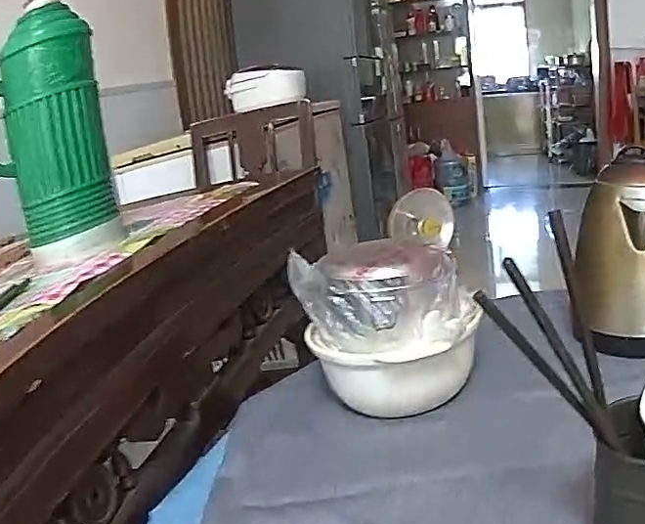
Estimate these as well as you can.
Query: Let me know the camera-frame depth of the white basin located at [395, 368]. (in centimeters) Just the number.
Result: 55.1
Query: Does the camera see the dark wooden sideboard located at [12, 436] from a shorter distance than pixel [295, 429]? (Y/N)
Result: Y
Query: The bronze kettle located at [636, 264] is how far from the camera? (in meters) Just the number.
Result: 0.578
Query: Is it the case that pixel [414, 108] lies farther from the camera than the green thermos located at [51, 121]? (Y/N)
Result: Y
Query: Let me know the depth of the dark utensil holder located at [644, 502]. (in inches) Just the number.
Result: 12.0
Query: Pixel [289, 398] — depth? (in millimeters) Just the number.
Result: 668
